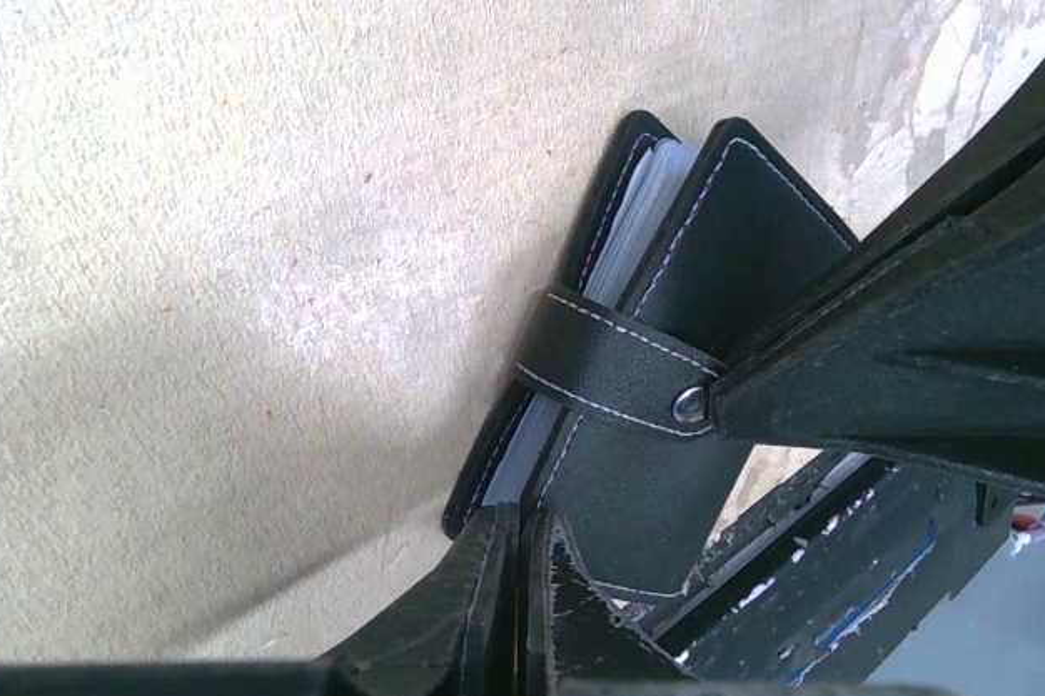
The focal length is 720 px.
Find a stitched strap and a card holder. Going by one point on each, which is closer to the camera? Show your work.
Stitched strap: pixel (596, 359), depth: about 14.3 cm
Card holder: pixel (636, 479), depth: about 16.6 cm
Comparison: 14.3 < 16.6
Answer: stitched strap
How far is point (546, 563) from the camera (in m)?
0.11
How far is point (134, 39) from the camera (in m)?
0.10
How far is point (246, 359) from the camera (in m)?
0.12
